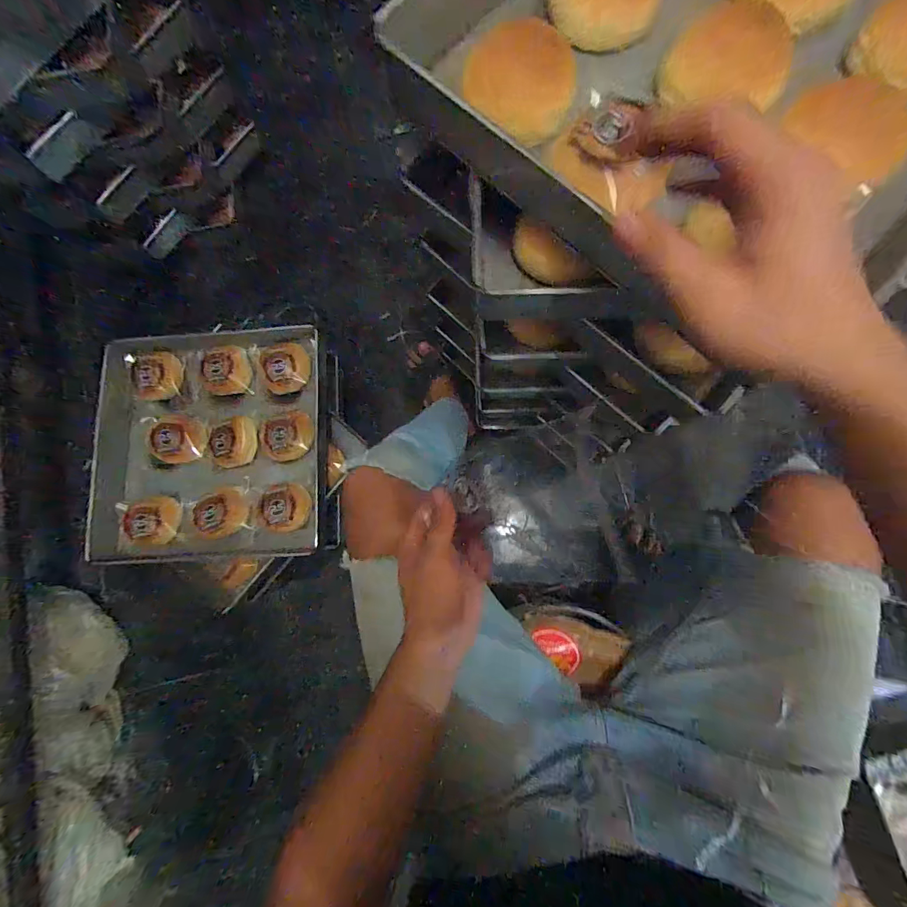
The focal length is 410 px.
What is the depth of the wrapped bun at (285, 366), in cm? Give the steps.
Opposite edges: (286, 342), (286, 396)
Actual size: about 10.3 cm
Size in pixels = 396 - 342 = 54 px
Distance from the camera = focal length * actual size / size in pixels = 410 * 10.3 / 54 = 78.2 cm
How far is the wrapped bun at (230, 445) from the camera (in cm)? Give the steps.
Opposite edges: (233, 416), (233, 468)
Actual size: about 9.9 cm
Size in pixels = 468 - 416 = 52 px
Distance from the camera = focal length * actual size / size in pixels = 410 * 9.9 / 52 = 78.1 cm
